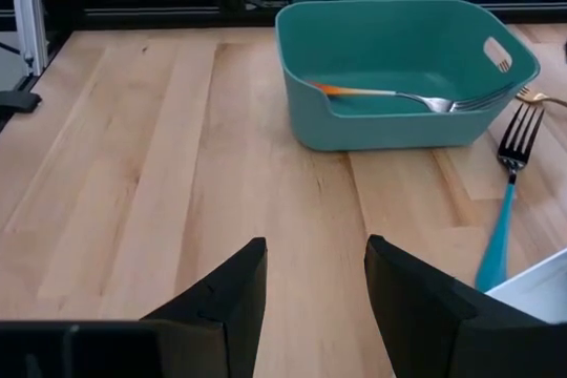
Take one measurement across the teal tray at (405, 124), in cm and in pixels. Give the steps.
Actual size ≈ 20.6 cm
Opposite edges: (283, 77), (540, 68)
Size in the image = sqrt((540 - 283)^2 + (77 - 68)^2) = 257 px
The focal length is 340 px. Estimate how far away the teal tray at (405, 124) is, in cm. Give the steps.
Depth = focal length * actual size / size in the image = 340 * 20.6 / 257 = 27.3 cm
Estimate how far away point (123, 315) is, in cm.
21.6
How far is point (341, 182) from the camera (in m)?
0.290
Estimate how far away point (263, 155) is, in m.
0.308
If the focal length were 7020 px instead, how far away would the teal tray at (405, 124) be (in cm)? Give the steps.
Depth = focal length * actual size / size in the image = 7020 * 20.6 / 257 = 562.7 cm
